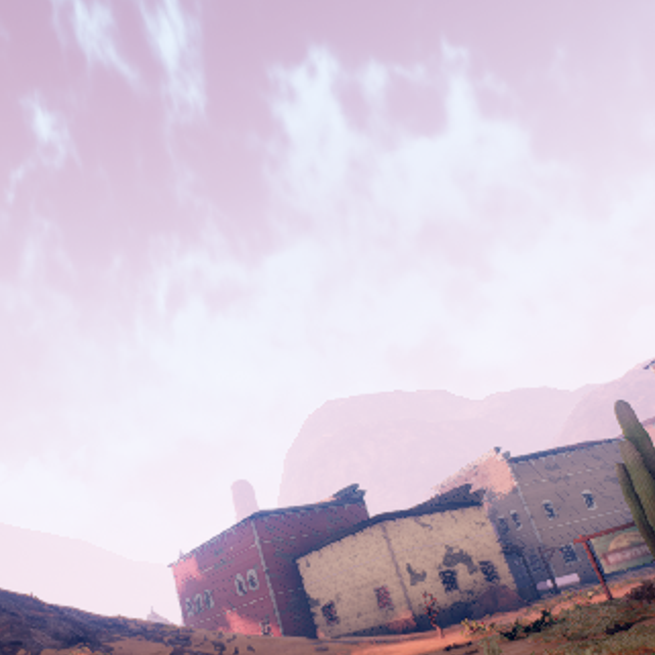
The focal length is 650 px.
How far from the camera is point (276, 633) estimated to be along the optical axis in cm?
4681

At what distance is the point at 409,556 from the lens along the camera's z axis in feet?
139

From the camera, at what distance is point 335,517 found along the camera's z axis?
55020 millimetres

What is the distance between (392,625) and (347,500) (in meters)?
17.3

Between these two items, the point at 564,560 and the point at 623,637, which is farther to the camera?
the point at 564,560

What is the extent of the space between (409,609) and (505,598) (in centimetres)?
571

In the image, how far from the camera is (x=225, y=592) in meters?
52.4

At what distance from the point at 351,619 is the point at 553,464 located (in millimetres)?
26615

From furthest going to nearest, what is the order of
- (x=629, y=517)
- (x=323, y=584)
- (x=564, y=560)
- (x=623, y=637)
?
(x=629, y=517) → (x=564, y=560) → (x=323, y=584) → (x=623, y=637)

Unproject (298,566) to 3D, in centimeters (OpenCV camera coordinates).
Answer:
(-235, 1854, 4848)

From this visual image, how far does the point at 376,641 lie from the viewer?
30751mm

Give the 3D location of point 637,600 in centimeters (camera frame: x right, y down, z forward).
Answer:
(728, 675, 1665)

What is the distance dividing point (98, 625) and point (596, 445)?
49346 mm

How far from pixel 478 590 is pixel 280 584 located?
1428 centimetres

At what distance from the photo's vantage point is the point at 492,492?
2484 inches

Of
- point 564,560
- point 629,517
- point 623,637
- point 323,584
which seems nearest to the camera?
point 623,637

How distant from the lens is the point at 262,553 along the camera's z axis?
160 ft

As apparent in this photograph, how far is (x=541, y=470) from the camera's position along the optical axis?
61.3 meters

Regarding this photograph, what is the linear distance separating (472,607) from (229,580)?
2025 centimetres

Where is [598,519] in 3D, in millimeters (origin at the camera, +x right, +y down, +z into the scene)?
(22878, 17303, 60414)

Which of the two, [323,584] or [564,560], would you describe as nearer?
[323,584]

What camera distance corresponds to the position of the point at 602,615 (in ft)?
54.1
